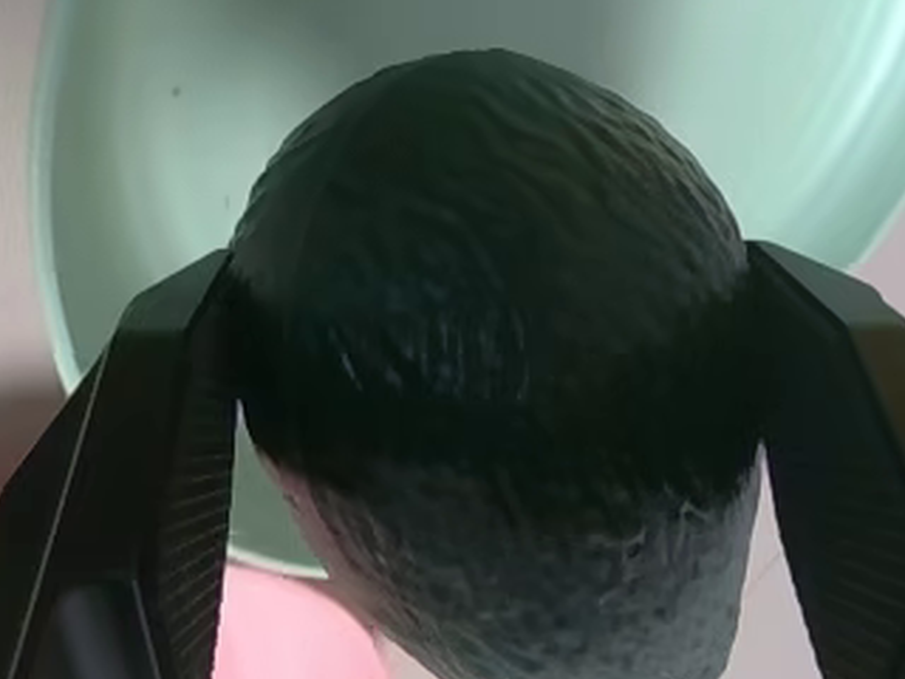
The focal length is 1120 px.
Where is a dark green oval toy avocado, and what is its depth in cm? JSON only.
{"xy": [490, 267], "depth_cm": 9.9}
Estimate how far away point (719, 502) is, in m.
0.107
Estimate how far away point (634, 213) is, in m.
0.103
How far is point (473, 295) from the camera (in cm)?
9.9
